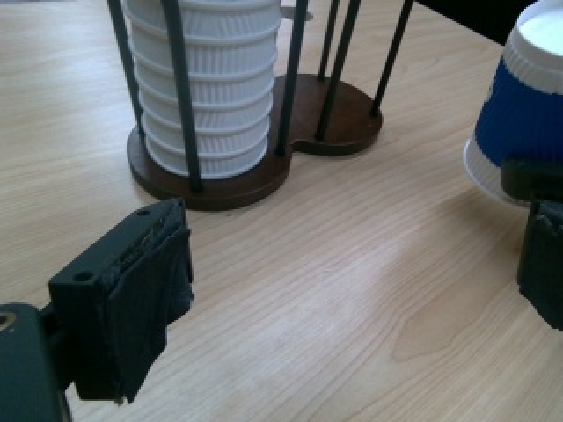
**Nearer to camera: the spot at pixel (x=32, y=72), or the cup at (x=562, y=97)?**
The cup at (x=562, y=97)

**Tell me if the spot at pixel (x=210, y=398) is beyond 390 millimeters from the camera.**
No

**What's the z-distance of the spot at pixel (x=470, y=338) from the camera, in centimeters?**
19.2 centimeters

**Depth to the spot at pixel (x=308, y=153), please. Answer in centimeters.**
28.7 centimeters

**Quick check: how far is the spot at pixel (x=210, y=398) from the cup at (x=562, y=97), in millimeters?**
205 millimeters

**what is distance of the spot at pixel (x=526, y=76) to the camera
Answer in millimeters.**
168 millimeters

